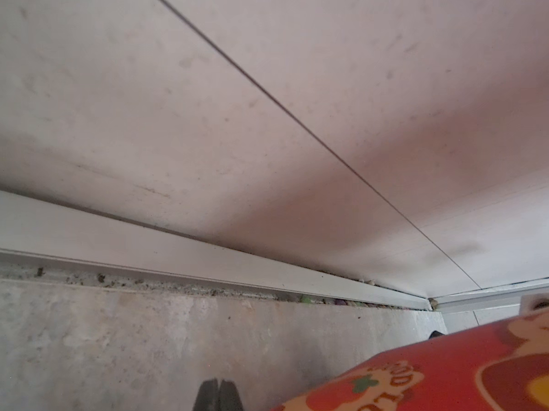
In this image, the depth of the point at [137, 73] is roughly 7.8 cm.
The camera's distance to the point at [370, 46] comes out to 10.3 cm.
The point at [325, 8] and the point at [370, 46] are 2.2 cm apart.
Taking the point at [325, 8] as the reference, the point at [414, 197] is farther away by 12.7 cm.
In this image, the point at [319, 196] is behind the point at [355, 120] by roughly 4.0 cm.
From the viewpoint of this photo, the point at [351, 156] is 15.2 cm away.
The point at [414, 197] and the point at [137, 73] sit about 18.4 cm from each other.
